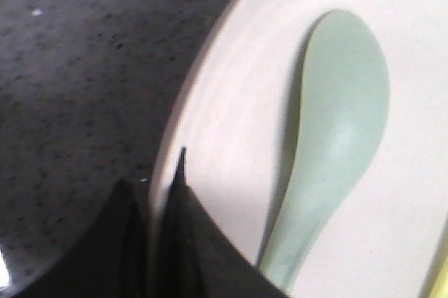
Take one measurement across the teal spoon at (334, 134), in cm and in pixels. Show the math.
Physical size ~ 8.3 cm
Edges: (312, 243), (359, 19)
Size in pixels = sqrt((359 - 312)**2 + (243 - 19)**2) = 229 px
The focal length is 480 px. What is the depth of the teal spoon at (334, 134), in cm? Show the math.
Distance from the camera = focal length * physical size / size in pixels = 480 * 8.3 / 229 = 17.4 cm
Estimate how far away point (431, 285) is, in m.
0.218
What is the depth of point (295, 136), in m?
0.171
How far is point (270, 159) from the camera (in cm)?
16.5
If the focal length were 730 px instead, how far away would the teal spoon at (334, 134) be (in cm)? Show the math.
Distance from the camera = focal length * physical size / size in pixels = 730 * 8.3 / 229 = 26.5 cm
